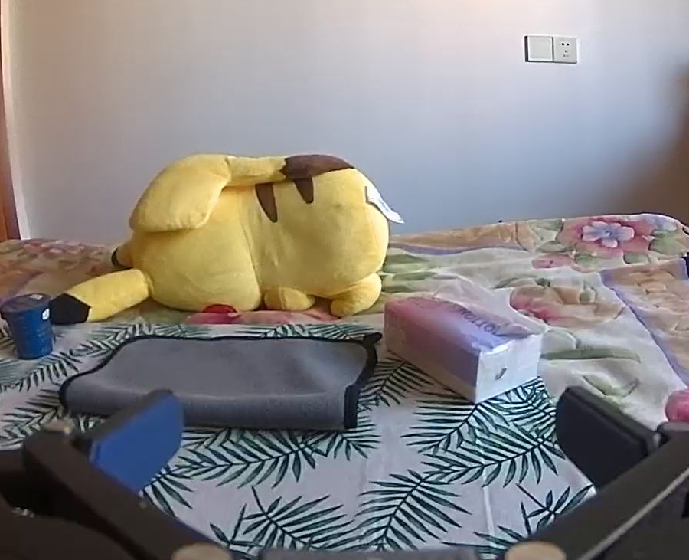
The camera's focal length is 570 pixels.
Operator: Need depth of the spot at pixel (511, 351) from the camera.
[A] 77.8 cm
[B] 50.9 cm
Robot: [B]
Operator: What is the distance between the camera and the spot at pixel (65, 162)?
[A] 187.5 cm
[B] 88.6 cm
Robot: [A]
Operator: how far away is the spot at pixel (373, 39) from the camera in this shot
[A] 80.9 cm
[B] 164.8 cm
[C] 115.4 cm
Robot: [B]
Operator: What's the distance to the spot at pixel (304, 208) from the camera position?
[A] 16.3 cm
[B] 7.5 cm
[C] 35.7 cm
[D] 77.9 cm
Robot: [D]
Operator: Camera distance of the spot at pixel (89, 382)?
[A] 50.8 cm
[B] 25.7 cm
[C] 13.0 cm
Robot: [A]
